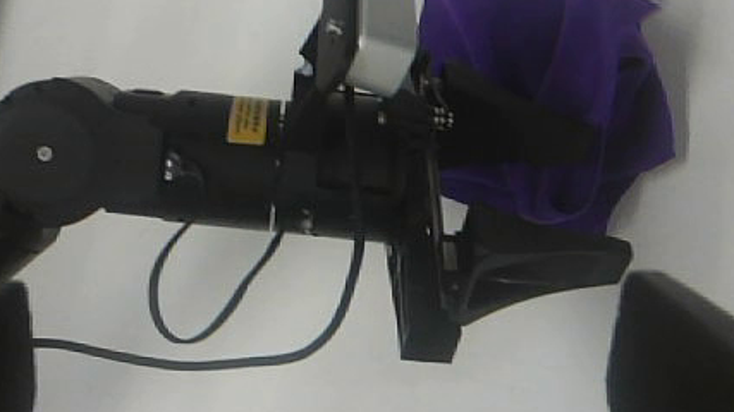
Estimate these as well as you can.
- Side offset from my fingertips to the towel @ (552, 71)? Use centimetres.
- Best guess: 13.8 centimetres to the right.
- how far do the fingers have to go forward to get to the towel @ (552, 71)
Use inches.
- Roughly 13.9 inches ahead of the tips.
